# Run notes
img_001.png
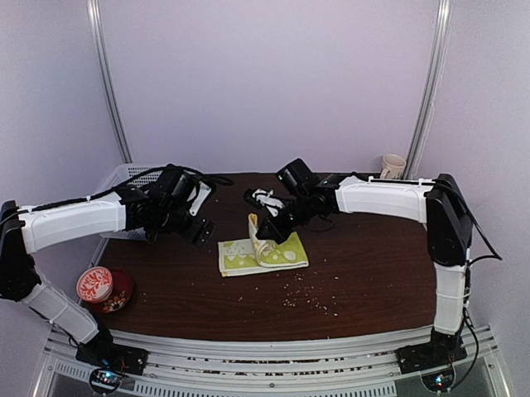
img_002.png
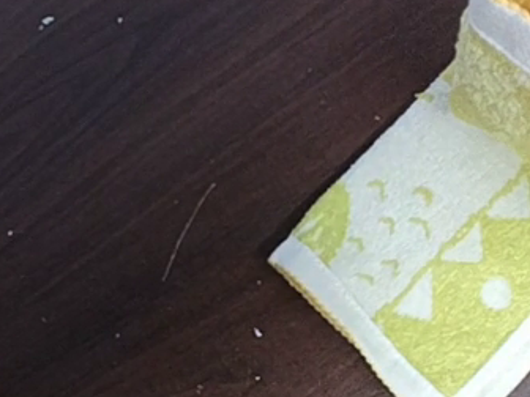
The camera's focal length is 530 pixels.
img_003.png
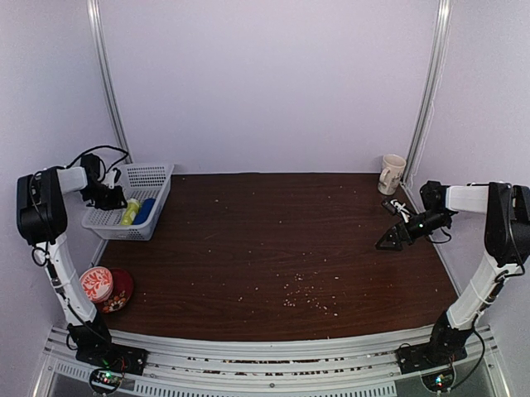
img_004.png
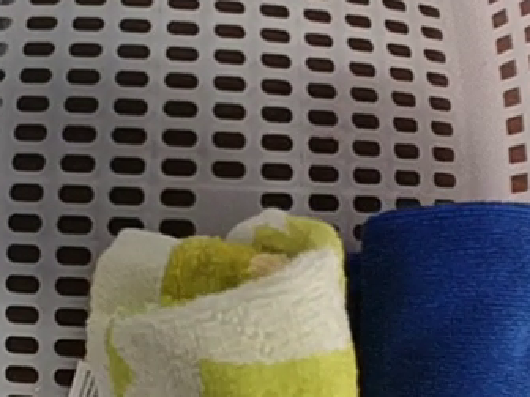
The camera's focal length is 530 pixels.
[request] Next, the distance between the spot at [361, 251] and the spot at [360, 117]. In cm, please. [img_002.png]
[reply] 6.9
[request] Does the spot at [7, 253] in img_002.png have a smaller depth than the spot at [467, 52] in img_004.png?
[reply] No.
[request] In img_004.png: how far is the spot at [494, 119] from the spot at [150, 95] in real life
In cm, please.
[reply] 12.4
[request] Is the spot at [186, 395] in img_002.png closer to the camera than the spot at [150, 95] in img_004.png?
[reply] No.
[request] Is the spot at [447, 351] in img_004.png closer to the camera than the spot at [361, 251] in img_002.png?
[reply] Yes.
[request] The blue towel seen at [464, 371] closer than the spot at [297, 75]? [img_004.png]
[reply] Yes.
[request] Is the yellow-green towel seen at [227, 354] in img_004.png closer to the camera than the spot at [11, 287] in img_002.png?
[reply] Yes.
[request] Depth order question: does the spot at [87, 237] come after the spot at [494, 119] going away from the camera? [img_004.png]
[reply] No.
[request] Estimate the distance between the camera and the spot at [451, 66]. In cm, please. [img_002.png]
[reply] 25.6
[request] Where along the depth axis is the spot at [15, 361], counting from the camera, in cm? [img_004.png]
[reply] 14.5
